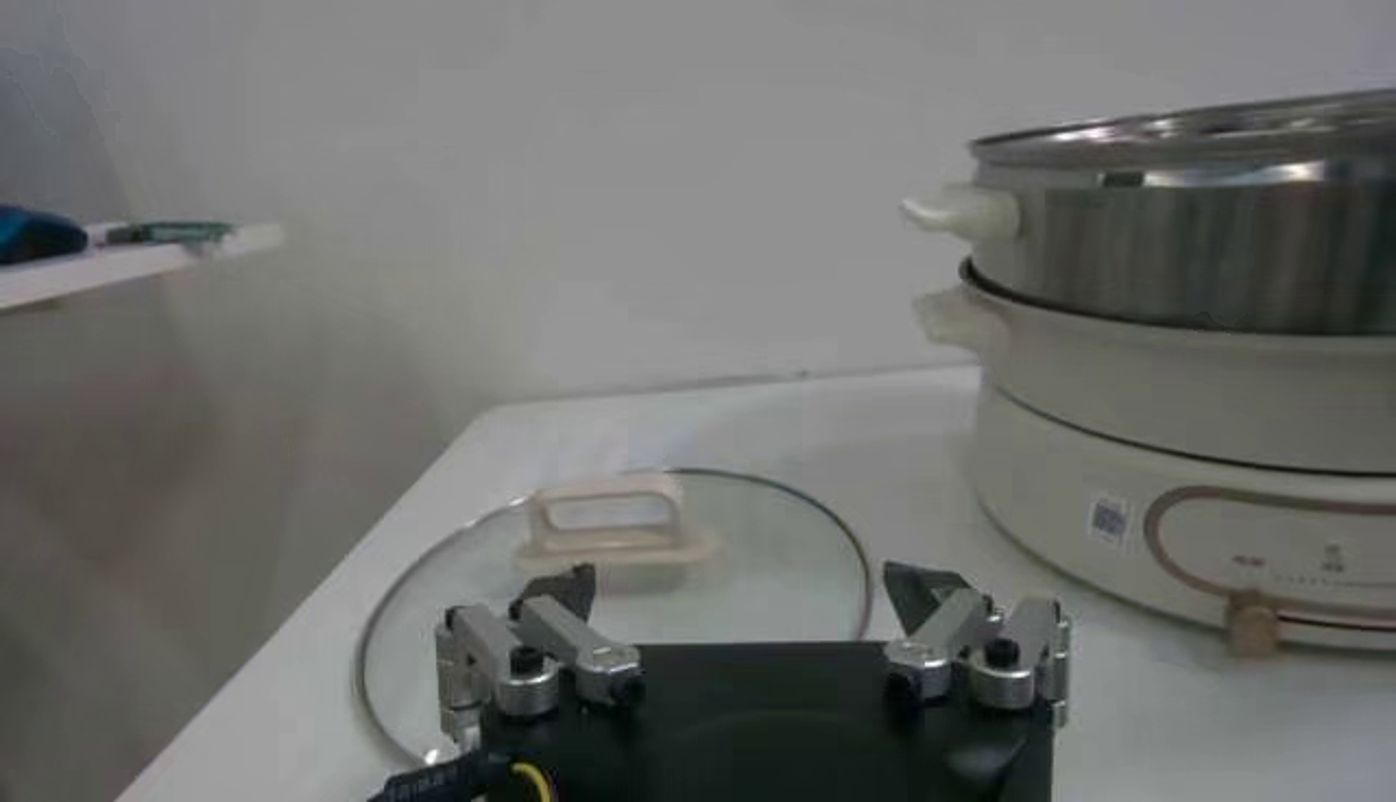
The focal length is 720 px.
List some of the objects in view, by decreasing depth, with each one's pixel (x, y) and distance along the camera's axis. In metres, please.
green object: [142, 232], 0.523 m
dark blue object: [25, 234], 0.455 m
white shelf: [44, 280], 0.409 m
glass pot lid: [677, 554], 0.389 m
white electric cooker: [1181, 327], 0.280 m
stainless steel steamer pot: [1279, 216], 0.250 m

